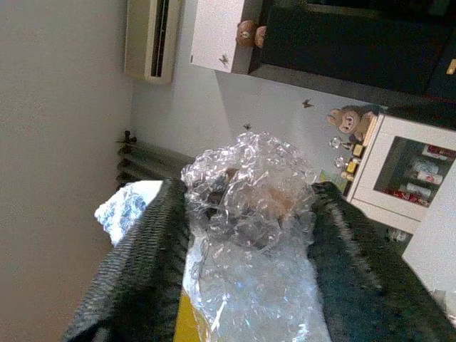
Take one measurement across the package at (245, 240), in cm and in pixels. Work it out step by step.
Real size ≈ 3.7 cm
Edge pixels: (193, 245), (311, 234)
Size in pixels = √((311 - 193)² + (245 - 234)²) = 119 px
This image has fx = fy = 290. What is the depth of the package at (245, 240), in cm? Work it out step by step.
Distance = focal length × real size / size in pixels = 290 × 3.7 / 119 = 9.0 cm
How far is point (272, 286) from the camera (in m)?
0.089
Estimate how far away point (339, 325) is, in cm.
6.9
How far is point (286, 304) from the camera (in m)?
0.088
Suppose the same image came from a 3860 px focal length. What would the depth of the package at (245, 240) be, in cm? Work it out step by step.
Distance = focal length × real size / size in pixels = 3860 × 3.7 / 119 = 120.0 cm
